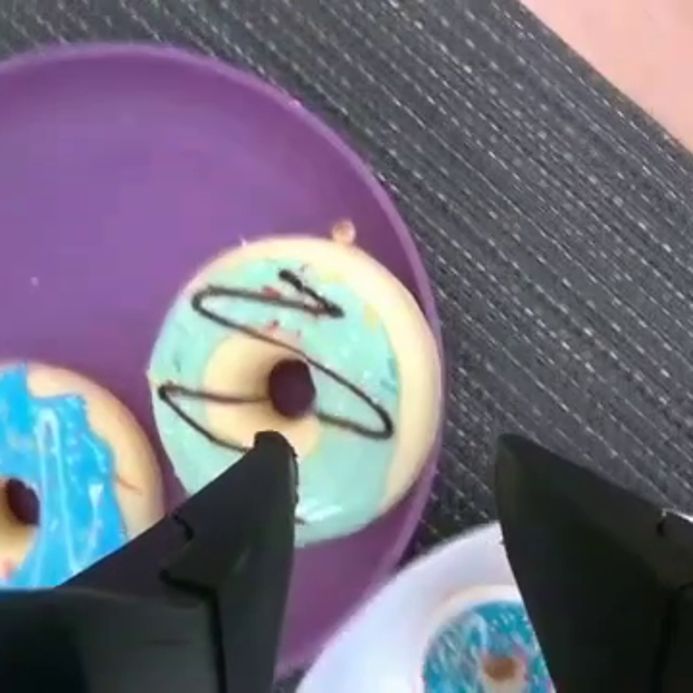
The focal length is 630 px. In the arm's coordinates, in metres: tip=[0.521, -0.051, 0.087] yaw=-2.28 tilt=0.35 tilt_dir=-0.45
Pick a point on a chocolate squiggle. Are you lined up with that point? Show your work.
Chocolate squiggle: at (351, 384)
Where the gripper would land: (397, 430)
Gap right in the image ≈ -0.011 m
Gap up in the image ≈ 0.011 m
Image right, in the arm's axes = (cos(yaw), sin(yaw)) = (cos(-2.28), sin(-2.28)) = (-0.651, -0.759)
Image up, in the arm's axes = (-sin(yaw), cos(yaw)) = (0.759, -0.651)
Move = gap right × image right + gap up × image up = -0.011 × (-0.651, -0.759) + 0.011 × (0.759, -0.651) = (0.016, 0.001) m
New position = tip + move = (0.521, -0.051) + (0.016, 0.001) = (0.537, -0.050) m
Length of the move = √(0.016² + 0.001²) = 0.016 m
Lined up (within 0.02 m)? 0.016 < 0.02, so yes
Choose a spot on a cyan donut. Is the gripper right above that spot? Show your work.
Cyan donut: at (8, 503)
Where the gripper would land: (397, 430)
Gap right in the image ≈ -0.116 m
Gap up in the image ≈ -0.027 m
Image right, in the arm's axes = (cos(yaw), sin(yaw)) = (cos(-2.28), sin(-2.28)) = (-0.651, -0.759)
Image up, in the arm's axes = (-sin(yaw), cos(yaw)) = (0.759, -0.651)
Move = gap right × image right + gap up × image up = -0.116 × (-0.651, -0.759) + (-0.027) × (0.759, -0.651) = (0.055, 0.106) m
New position = tip + move = (0.521, -0.051) + (0.055, 0.106) = (0.576, 0.055) m
Length of the move = √(0.055² + 0.106²) = 0.119 m
Lined up (within 0.02 m)? 0.119 ≥ 0.02, so no
